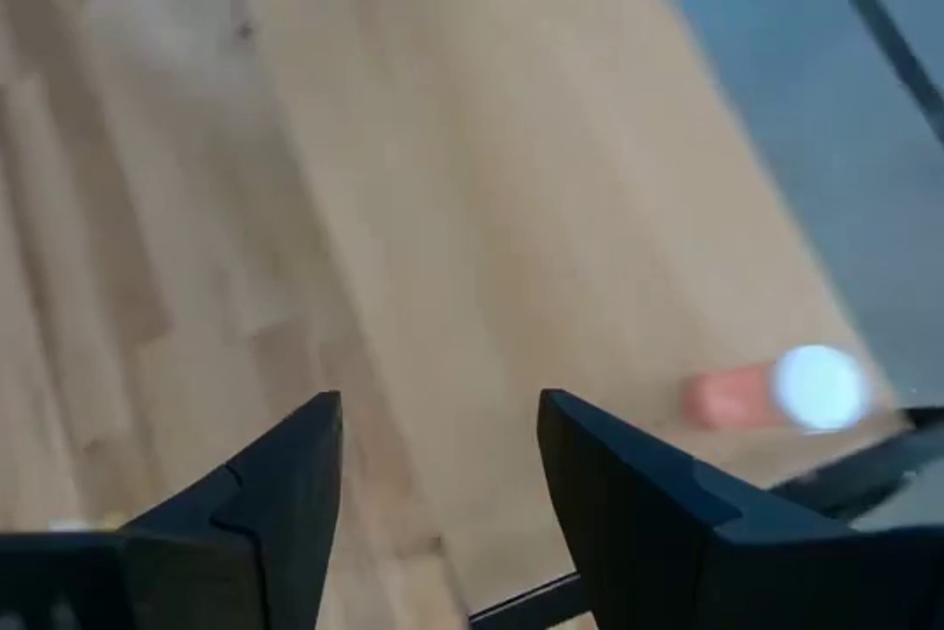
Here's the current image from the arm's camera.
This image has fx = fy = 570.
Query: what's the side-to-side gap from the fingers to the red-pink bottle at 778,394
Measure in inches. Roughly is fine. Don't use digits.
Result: right: four inches
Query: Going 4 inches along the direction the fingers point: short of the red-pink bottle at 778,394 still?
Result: no
